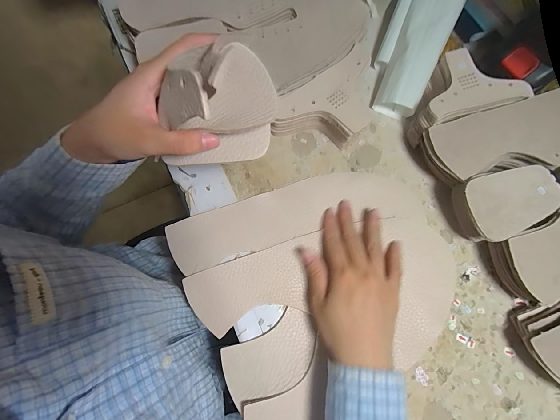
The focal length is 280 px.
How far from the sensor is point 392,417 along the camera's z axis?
0.22m

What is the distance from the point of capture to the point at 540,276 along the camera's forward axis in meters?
0.26

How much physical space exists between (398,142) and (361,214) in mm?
110

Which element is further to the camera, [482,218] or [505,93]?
[505,93]

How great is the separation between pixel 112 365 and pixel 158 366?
3.7 cm

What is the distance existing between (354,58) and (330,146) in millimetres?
101

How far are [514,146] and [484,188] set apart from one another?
2.46 inches

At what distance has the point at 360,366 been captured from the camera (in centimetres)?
22.9

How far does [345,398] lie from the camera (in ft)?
0.74

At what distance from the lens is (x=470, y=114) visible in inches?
11.87

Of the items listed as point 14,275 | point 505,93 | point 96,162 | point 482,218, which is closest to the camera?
point 14,275

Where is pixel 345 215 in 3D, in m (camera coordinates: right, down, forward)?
(0.072, 0.006, 0.311)

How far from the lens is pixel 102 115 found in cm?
20.4

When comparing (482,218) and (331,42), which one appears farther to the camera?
(331,42)

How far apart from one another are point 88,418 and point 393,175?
349 millimetres

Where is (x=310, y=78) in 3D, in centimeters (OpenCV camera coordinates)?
(3.4, -14.8, 31.8)

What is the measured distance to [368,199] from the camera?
1.078 ft

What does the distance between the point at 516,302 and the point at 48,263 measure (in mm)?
430

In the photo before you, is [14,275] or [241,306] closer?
[14,275]

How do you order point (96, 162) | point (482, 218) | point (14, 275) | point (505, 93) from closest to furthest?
point (14, 275) → point (96, 162) → point (482, 218) → point (505, 93)

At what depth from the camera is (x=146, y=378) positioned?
210 mm

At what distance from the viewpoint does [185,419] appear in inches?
8.67

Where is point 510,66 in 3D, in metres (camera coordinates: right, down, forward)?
(0.266, -0.164, 0.325)
